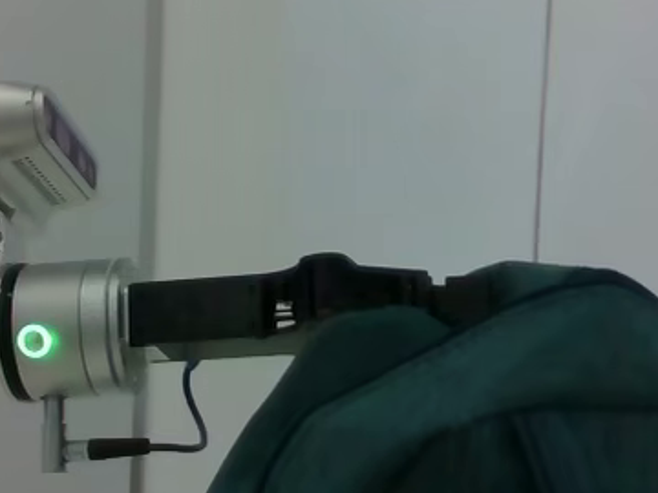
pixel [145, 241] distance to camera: 1408 mm
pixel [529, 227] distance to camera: 729 mm
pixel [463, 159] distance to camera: 790 mm
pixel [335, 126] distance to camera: 955 mm
